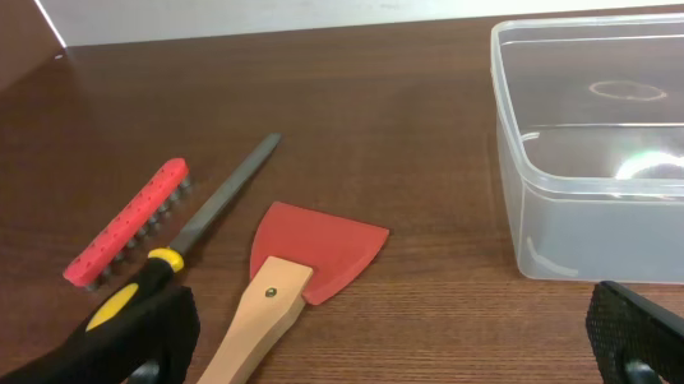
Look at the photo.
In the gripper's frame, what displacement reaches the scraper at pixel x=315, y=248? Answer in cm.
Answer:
left: 5.6 centimeters, down: 11.2 centimeters, forward: 16.3 centimeters
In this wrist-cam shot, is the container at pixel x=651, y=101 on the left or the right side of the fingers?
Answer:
right
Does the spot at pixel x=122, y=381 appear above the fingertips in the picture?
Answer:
no
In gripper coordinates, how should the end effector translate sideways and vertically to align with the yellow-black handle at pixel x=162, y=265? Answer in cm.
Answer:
left: 15.7 centimeters, down: 11.4 centimeters
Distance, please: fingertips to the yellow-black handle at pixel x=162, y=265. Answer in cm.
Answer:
24.3 centimeters
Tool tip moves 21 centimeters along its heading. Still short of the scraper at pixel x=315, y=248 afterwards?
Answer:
no
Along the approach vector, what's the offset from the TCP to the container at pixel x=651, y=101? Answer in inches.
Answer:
10.7 inches
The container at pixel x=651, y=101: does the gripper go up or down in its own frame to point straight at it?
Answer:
down
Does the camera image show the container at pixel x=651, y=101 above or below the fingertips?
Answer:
above
